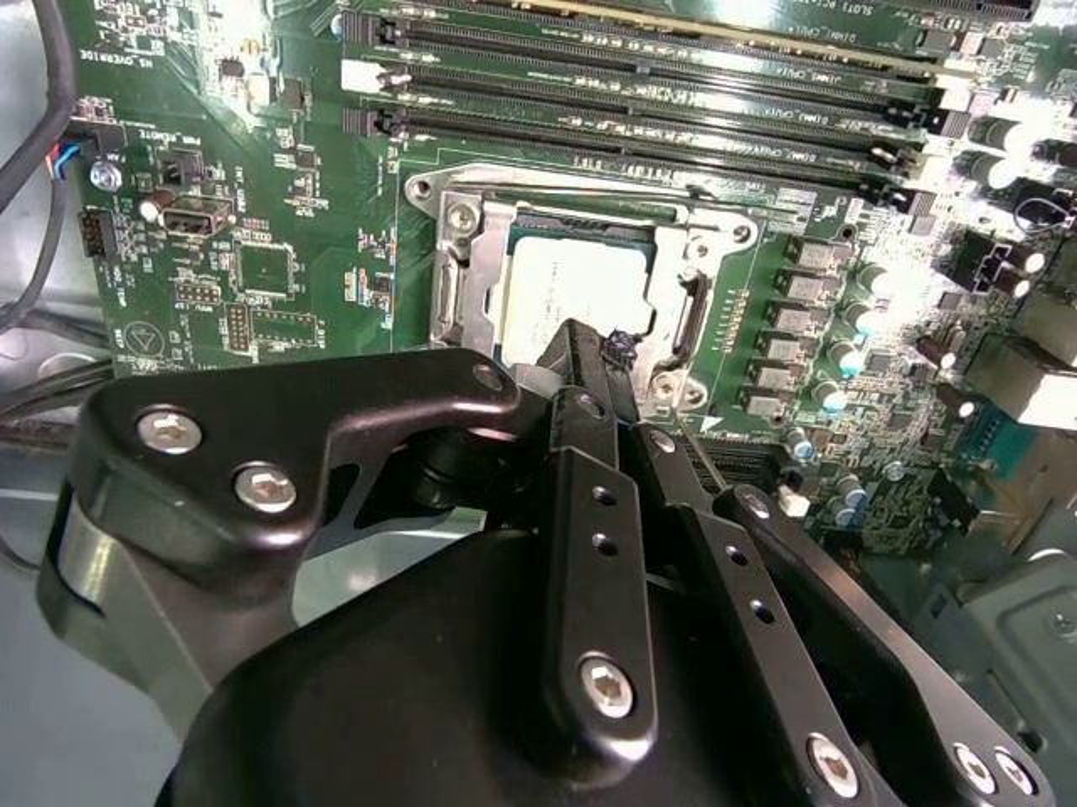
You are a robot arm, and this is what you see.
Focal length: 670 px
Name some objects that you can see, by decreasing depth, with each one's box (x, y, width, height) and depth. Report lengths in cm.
1. cylindrical capacitor: [828, 498, 29, 30], 24.2 cm
2. cylindrical capacitor: [836, 474, 32, 35], 23.8 cm
3. black cable: [0, 360, 113, 60], 22.7 cm
4. cylindrical capacitor: [784, 427, 32, 34], 22.7 cm
5. black cable: [19, 309, 90, 41], 22.1 cm
6. cylindrical capacitor: [813, 380, 35, 34], 21.7 cm
7. cylindrical capacitor: [934, 383, 44, 37], 21.6 cm
8. cylindrical capacitor: [915, 336, 41, 34], 21.1 cm
9. cylindrical capacitor: [828, 340, 37, 38], 21.0 cm
10. cylindrical capacitor: [843, 303, 39, 33], 20.3 cm
11. cylindrical capacitor: [858, 264, 36, 34], 19.7 cm
12. green motherboard: [64, 0, 1013, 553], 19.6 cm
13. cylindrical capacitor: [993, 269, 39, 30], 19.4 cm
14. cylindrical capacitor: [1006, 244, 41, 30], 19.1 cm
15. cylindrical capacitor: [1038, 141, 39, 29], 18.5 cm
16. cylindrical capacitor: [971, 153, 50, 37], 18.2 cm
17. cylindrical capacitor: [138, 188, 39, 36], 17.8 cm
18. cylindrical capacitor: [984, 119, 53, 36], 17.7 cm
19. black cable: [0, 177, 69, 158], 15.6 cm
20. black cable: [0, 0, 77, 212], 15.5 cm

